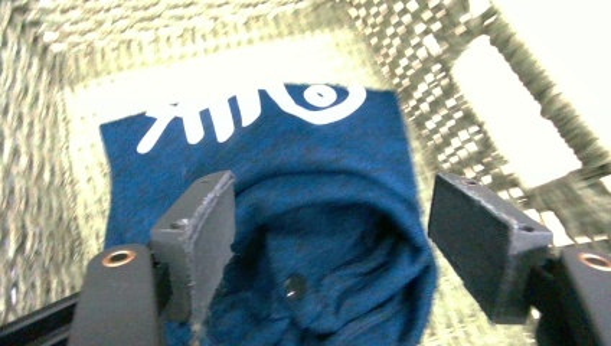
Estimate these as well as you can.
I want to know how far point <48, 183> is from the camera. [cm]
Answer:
21.2 cm
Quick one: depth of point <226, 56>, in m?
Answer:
0.270 m
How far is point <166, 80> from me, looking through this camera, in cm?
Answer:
25.9 cm
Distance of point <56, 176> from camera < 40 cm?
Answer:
yep
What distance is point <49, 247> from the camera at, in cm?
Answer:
19.5 cm
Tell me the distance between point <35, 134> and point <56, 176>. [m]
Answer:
0.031 m
